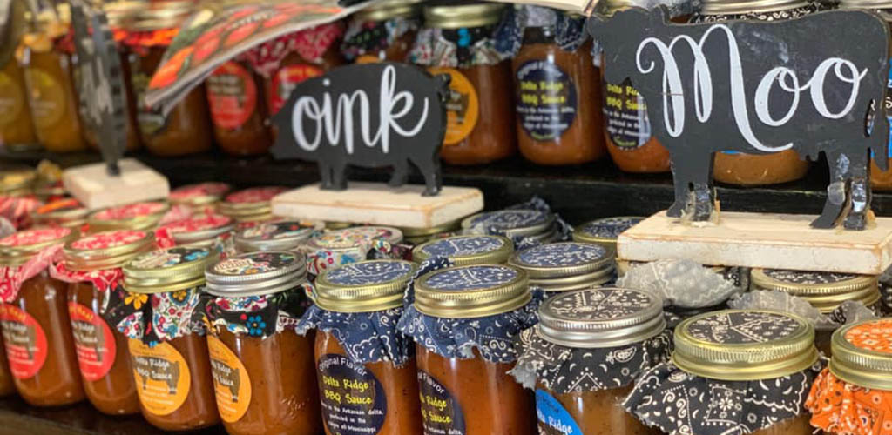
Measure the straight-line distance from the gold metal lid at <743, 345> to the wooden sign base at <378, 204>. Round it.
15 inches
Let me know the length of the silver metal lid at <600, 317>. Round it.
3 inches
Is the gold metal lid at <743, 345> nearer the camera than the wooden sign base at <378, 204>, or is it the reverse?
the gold metal lid
